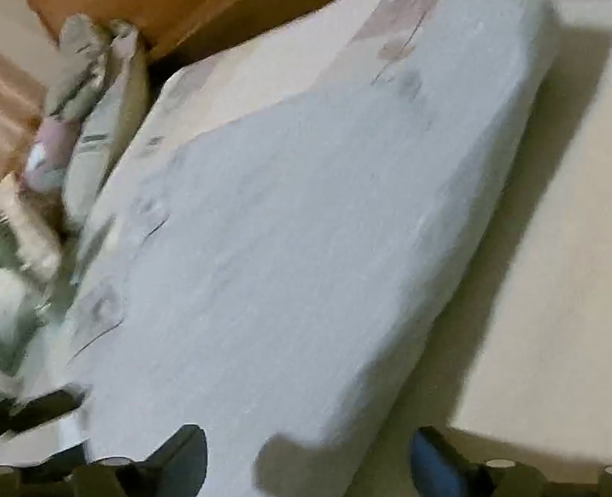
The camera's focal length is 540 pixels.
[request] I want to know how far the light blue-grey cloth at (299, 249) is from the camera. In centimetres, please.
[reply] The camera is 21.2 centimetres from the light blue-grey cloth at (299, 249).
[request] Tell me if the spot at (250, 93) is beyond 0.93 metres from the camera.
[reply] no
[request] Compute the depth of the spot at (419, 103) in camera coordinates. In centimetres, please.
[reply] Roughly 19.9 centimetres.
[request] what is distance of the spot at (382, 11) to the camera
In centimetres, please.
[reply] Roughly 35.9 centimetres.
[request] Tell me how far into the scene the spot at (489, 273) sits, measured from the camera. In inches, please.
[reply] 6.7 inches, roughly.
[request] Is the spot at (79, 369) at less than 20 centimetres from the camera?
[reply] no
